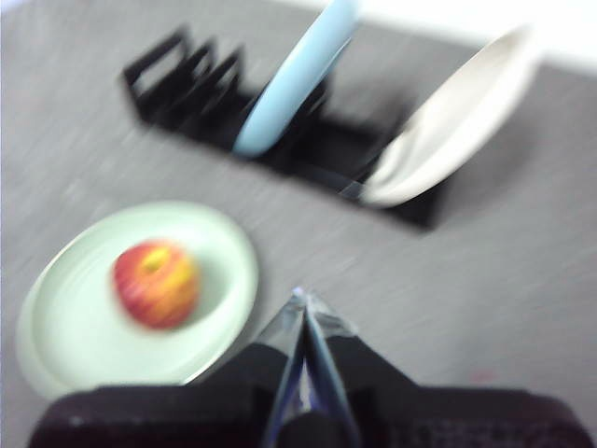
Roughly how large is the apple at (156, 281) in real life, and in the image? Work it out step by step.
True size ~ 7.5 cm
Endpoints: (126, 251), (188, 313)
Size in the image = sqrt((188 - 126)**2 + (313 - 251)**2) = 88 px
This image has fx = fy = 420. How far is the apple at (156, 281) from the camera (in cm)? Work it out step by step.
Distance from the camera = focal length * true size / size in the image = 420 * 7.5 / 88 = 35.8 cm
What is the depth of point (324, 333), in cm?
10.1
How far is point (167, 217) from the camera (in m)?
0.455
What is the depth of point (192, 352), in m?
0.368
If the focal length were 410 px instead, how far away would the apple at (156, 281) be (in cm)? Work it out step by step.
Distance from the camera = focal length * true size / size in the image = 410 * 7.5 / 88 = 34.9 cm
